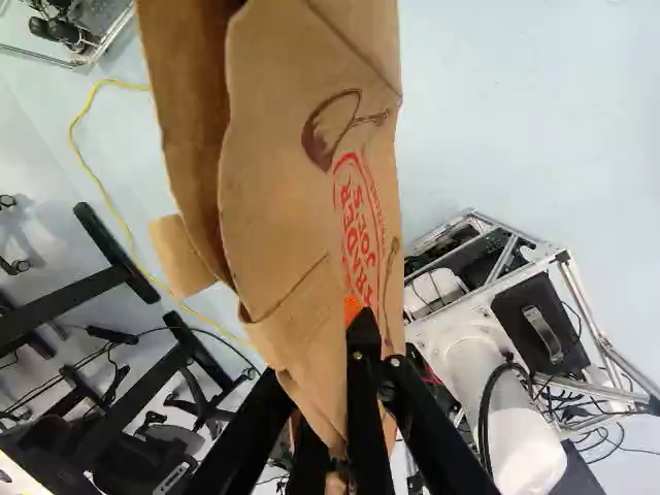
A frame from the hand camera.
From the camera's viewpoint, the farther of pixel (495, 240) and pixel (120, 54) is pixel (120, 54).
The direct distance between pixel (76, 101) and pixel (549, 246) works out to 179.2 centimeters.
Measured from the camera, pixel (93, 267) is 132.4 centimeters away.
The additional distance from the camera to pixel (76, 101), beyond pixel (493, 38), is 22.1 centimeters.
